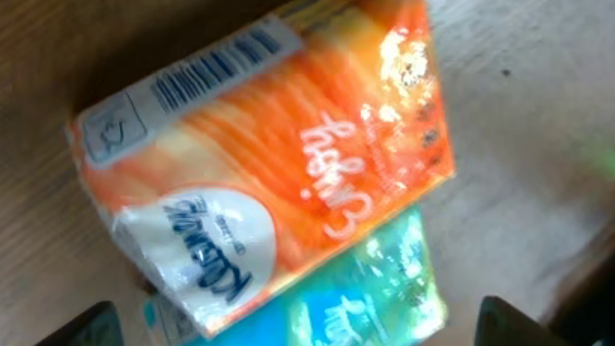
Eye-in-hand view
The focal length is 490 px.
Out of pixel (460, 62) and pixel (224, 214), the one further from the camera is pixel (460, 62).
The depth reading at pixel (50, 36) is 9 centimetres.
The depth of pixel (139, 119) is 9 centimetres.
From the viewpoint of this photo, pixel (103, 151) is 9 centimetres away.
